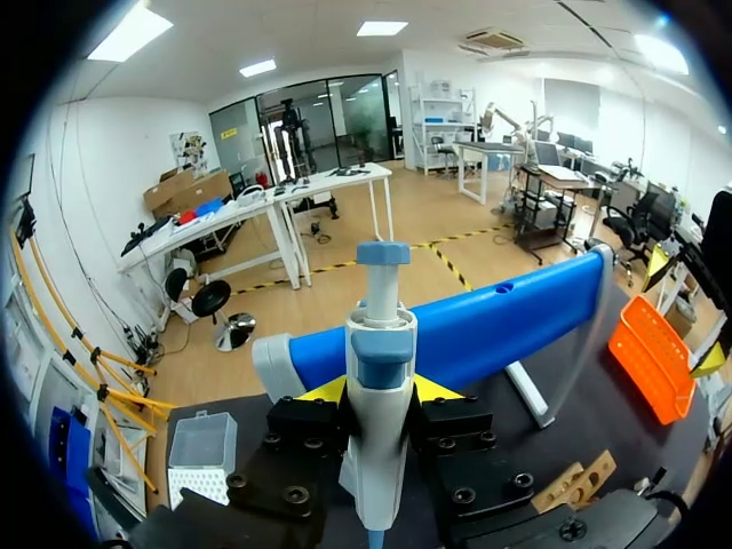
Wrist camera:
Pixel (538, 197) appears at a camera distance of 5 ft.
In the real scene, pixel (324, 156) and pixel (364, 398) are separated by 19 ft, point to point.
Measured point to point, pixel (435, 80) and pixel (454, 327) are 16 ft apart.
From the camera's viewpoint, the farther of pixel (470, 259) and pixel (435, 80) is pixel (435, 80).
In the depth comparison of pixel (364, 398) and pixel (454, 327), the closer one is pixel (364, 398).
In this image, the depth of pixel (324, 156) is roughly 16 ft.
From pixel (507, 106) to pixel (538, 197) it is 14 ft.
